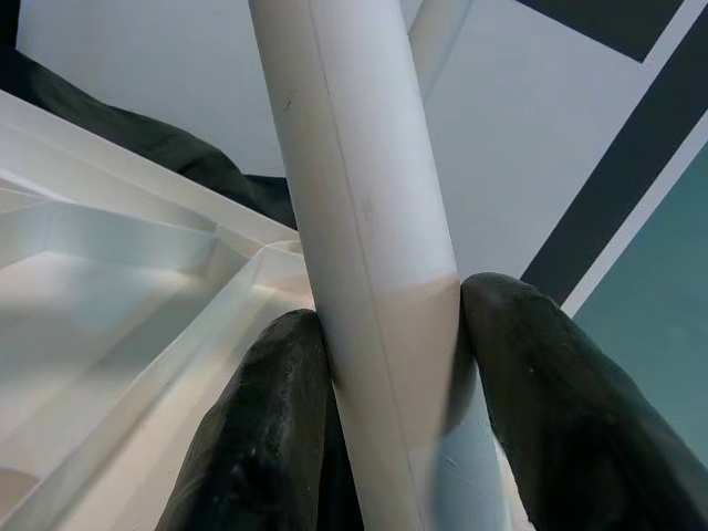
(1) Distance between point <548, 404> and point <385, 423> please
[millimeters] Reply in plain English.
Solution: Approximately 36mm.
(2) distance from camera to point <305, 253>, in millimeters? Reply in plain English.
Solution: 95mm, roughly.
(3) Give the 3D distance separating point <305, 253> and point <374, 297>. [millimeters] Reply in plain English.
Solution: They're about 19mm apart.
(4) how far apart point <382, 418> and point <346, 331>
[millimeters] Reply in plain English.
Solution: Estimated: 18mm.
(5) Determine whether point <548, 404> is positioned farther from the camera than point <382, 418>.
Solution: nope
